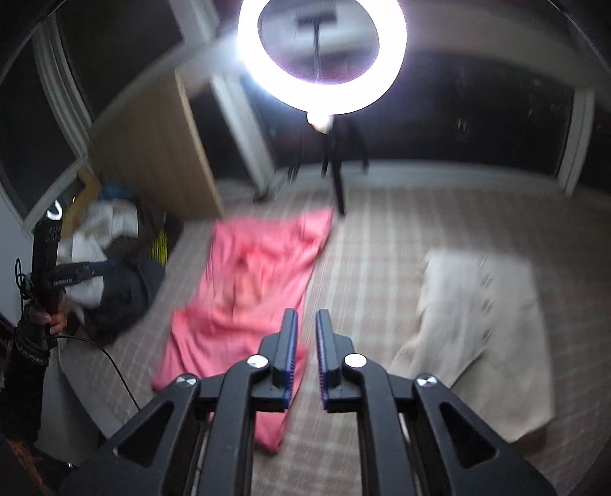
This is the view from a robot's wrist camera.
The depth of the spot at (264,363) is 8.0cm.
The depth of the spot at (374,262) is 41.3cm.
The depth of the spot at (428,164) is 53.6cm.
